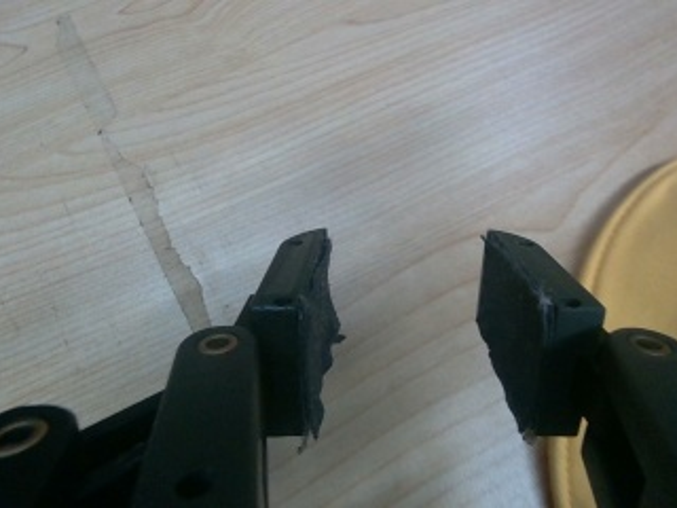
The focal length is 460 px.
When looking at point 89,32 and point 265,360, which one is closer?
point 265,360

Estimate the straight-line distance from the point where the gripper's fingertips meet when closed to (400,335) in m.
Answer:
0.039

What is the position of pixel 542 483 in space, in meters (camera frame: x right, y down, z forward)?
(0.061, 0.068, 0.132)

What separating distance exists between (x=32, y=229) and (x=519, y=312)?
0.163m

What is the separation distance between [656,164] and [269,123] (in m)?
0.141

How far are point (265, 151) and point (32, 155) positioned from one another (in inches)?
3.36

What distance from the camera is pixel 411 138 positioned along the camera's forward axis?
167mm

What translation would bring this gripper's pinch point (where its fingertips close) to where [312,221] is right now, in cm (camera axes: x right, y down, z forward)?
(-2.5, -1.9, 4.7)

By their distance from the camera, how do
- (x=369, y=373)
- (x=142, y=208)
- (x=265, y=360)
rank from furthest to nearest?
1. (x=142, y=208)
2. (x=369, y=373)
3. (x=265, y=360)

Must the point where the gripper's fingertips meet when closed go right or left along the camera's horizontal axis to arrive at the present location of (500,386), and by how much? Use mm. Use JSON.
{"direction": "right", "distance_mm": 35}

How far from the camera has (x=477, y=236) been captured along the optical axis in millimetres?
155

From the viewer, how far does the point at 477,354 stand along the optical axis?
0.144 meters

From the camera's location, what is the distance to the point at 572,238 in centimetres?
15.3

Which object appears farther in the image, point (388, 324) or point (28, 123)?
point (28, 123)

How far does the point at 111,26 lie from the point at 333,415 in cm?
17.3

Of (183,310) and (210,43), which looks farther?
(210,43)

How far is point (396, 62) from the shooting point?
176 millimetres

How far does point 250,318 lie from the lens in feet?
0.261

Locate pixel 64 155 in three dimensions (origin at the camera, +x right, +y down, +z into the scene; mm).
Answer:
(-100, -36, 172)

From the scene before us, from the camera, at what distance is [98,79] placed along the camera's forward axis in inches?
7.13

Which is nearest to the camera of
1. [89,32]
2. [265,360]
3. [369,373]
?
[265,360]

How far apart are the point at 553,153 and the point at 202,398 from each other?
0.149 metres

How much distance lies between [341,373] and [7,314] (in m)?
0.112

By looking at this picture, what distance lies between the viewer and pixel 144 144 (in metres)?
0.172

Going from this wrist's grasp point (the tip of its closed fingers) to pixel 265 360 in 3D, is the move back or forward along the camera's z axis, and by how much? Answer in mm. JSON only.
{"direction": "back", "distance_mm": 33}

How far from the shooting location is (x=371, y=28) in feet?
0.594

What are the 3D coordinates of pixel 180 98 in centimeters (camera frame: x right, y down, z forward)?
(-5.9, -5.9, 17.7)
